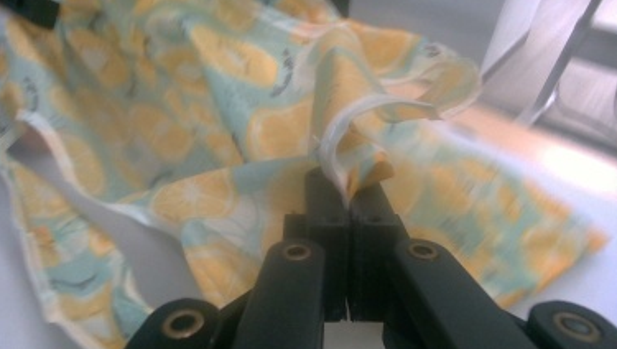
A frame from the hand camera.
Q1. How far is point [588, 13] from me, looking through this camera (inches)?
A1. 52.9in

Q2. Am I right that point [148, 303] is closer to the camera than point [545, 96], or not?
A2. yes

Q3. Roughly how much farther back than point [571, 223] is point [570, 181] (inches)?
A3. 3.4in

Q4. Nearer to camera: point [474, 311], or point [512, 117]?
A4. point [474, 311]

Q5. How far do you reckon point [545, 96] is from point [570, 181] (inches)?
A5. 56.2in

